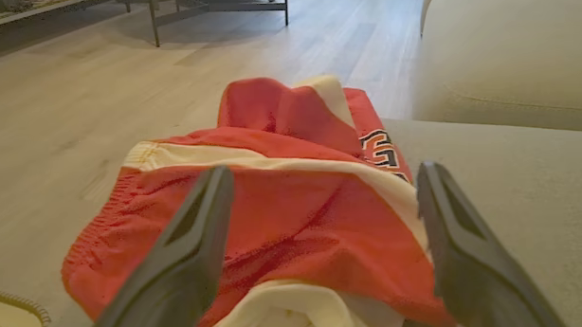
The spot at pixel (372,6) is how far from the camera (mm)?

2935 millimetres.

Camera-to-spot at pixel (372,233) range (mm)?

246 millimetres.

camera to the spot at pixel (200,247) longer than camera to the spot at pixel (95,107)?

Nope.

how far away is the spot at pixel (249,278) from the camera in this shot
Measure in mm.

252 millimetres.

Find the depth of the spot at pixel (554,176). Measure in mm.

386 millimetres.

